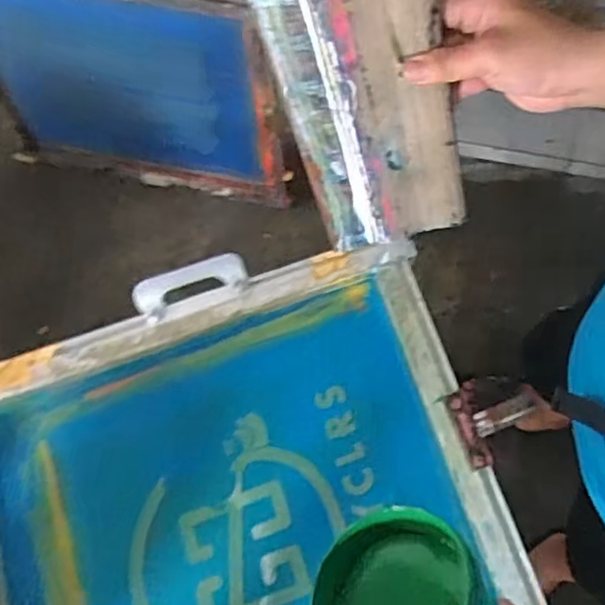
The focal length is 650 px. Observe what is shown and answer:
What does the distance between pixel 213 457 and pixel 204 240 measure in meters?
0.87

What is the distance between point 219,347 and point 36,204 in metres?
1.04

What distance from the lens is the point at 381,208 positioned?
0.55 meters

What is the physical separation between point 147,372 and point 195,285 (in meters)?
0.12

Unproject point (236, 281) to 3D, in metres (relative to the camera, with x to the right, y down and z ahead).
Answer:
(-0.068, -0.027, 0.743)

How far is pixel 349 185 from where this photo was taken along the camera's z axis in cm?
54.1

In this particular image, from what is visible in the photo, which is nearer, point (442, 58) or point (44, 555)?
point (442, 58)

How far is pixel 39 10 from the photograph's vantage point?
1.17 meters

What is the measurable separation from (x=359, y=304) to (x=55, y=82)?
914 millimetres

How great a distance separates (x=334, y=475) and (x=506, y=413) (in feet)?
0.65

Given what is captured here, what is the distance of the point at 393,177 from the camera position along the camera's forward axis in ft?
1.74

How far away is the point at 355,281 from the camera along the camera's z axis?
755 millimetres

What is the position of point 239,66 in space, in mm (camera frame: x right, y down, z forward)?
(-103, -421, 1146)

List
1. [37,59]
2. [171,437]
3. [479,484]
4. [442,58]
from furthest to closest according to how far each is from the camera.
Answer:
[37,59], [171,437], [479,484], [442,58]

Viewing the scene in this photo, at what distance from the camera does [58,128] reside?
1.47m

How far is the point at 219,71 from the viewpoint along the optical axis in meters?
1.18

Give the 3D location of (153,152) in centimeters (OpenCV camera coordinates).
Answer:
(-31.7, -33.8, 146.8)

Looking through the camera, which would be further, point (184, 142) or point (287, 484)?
point (184, 142)

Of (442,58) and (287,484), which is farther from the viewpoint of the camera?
(287,484)

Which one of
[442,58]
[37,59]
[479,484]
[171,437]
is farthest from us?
[37,59]

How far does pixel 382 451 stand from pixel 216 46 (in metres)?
0.76

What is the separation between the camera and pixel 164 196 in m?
1.53

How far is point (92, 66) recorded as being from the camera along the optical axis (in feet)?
4.16
